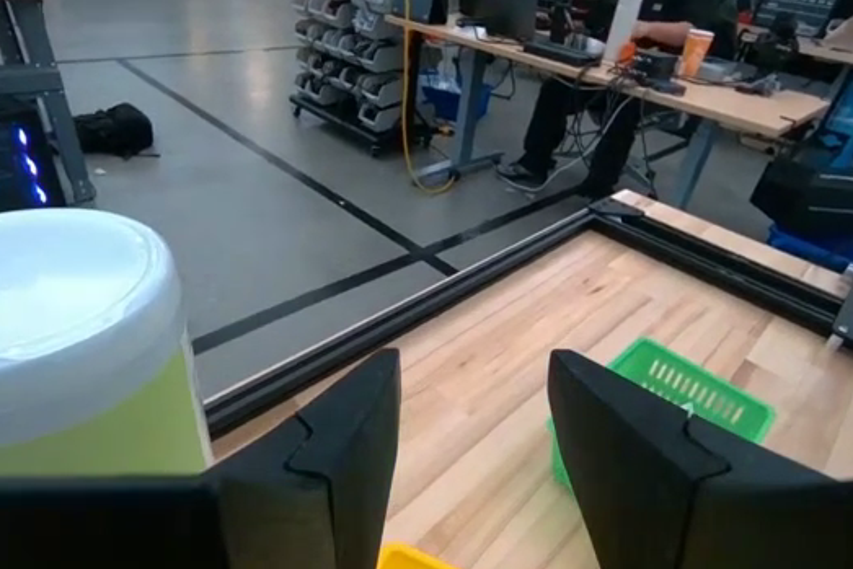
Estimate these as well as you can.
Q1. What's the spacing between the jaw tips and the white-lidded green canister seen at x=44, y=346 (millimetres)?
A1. About 137 mm from the white-lidded green canister seen at x=44, y=346.

